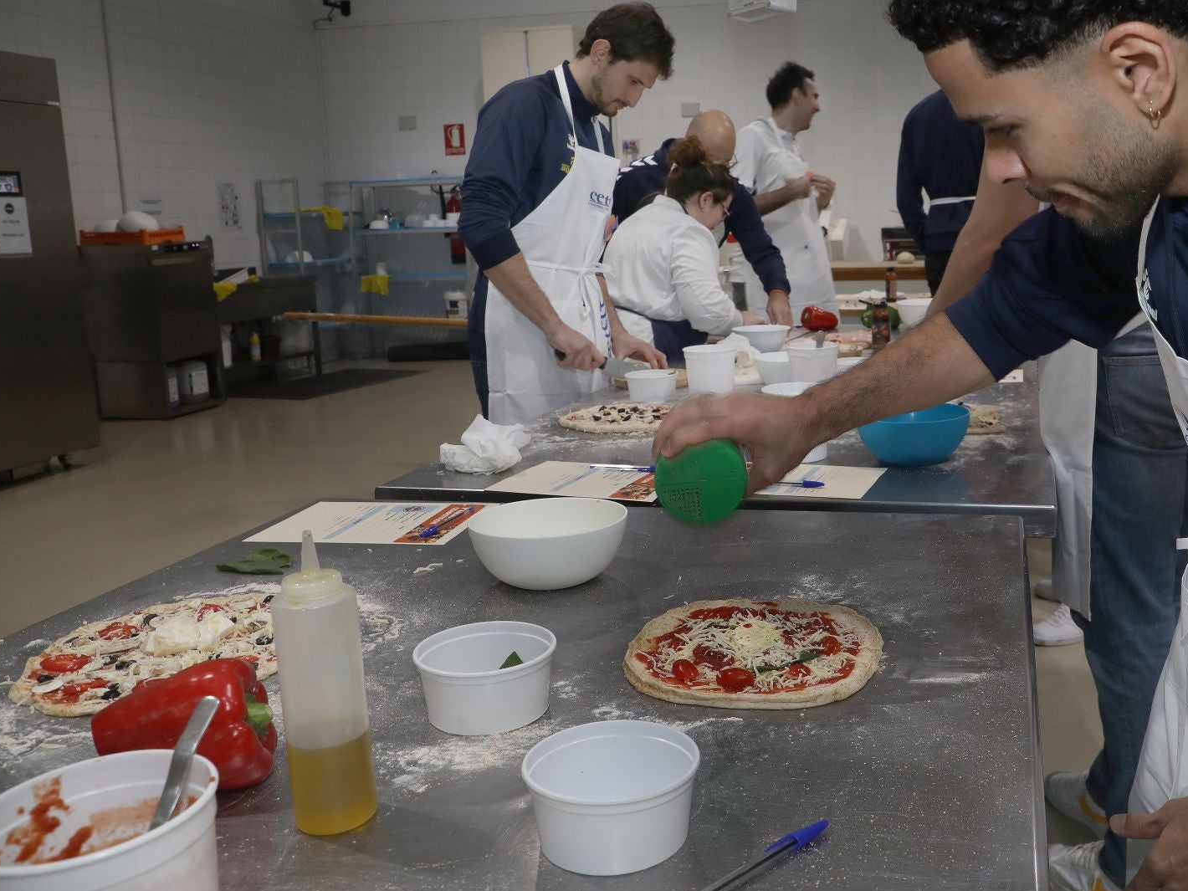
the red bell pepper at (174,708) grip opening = 10 centimeters
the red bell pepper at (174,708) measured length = 15 centimeters
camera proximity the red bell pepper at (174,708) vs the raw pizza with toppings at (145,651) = the red bell pepper
